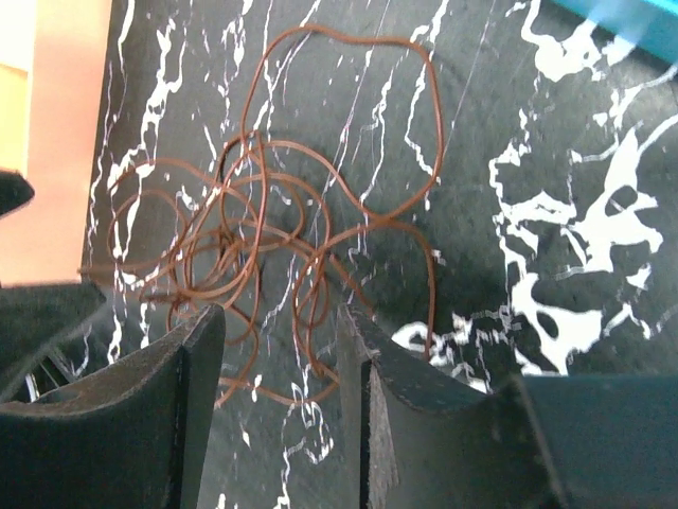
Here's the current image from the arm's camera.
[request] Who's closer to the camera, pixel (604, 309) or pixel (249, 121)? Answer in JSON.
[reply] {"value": "pixel (604, 309)"}
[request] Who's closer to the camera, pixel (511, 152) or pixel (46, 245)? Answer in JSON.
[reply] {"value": "pixel (511, 152)"}
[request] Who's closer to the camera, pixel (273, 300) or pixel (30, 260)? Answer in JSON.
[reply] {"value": "pixel (273, 300)"}
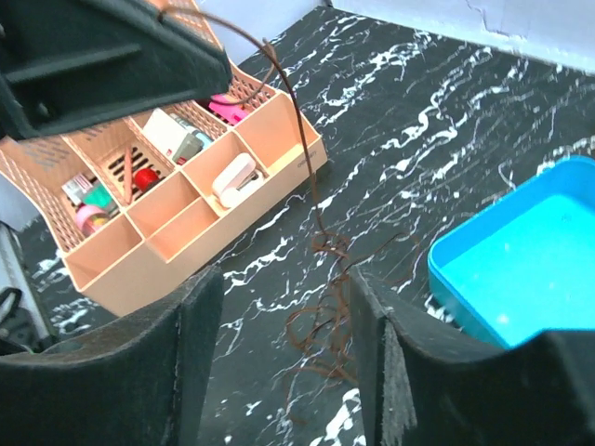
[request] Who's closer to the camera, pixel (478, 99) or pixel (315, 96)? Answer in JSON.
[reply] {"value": "pixel (478, 99)"}
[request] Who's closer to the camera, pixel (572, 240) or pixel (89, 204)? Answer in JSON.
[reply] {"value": "pixel (572, 240)"}
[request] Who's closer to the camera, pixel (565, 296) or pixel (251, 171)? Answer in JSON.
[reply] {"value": "pixel (565, 296)"}
